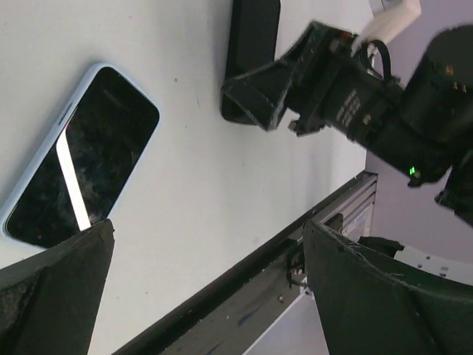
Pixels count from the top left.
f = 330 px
1. The phone near <70, 187> — real length?
144 mm.
2. Is the width of the phone near <70, 187> above 150 mm? Write 1 for yes and 0 for no.
0
3. Report the depth value at the phone near <70, 187>.
245 mm.
